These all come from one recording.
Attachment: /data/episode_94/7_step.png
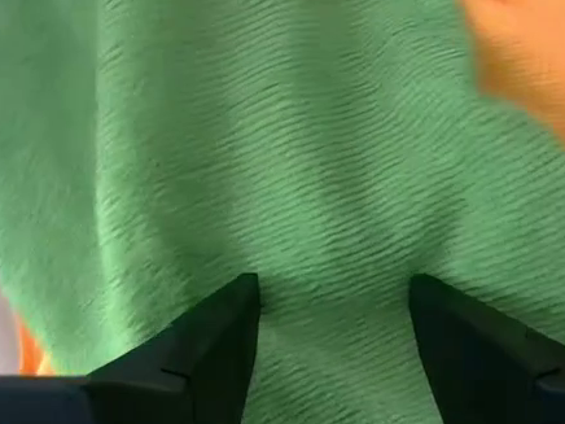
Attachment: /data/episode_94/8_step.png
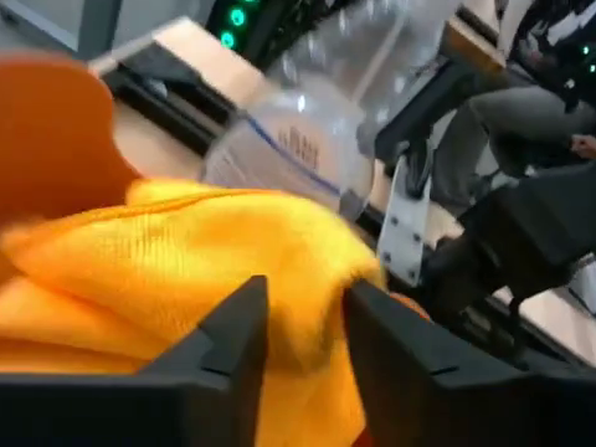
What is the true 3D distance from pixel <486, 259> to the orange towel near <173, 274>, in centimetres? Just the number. 29.7
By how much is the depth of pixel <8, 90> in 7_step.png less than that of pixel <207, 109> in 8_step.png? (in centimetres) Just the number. 27.4
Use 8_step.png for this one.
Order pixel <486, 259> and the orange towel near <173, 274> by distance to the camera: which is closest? orange towel near <173, 274>
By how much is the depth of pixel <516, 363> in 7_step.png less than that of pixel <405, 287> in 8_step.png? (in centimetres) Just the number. 33.1
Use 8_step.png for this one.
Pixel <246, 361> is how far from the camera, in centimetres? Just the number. 6.6
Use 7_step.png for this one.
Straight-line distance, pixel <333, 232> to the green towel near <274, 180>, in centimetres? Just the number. 2.0
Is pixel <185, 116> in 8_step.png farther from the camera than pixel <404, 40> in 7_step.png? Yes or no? Yes
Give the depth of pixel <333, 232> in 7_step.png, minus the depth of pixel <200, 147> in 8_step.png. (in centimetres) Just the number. -26.5
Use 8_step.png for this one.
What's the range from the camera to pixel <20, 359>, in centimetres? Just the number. 12.9
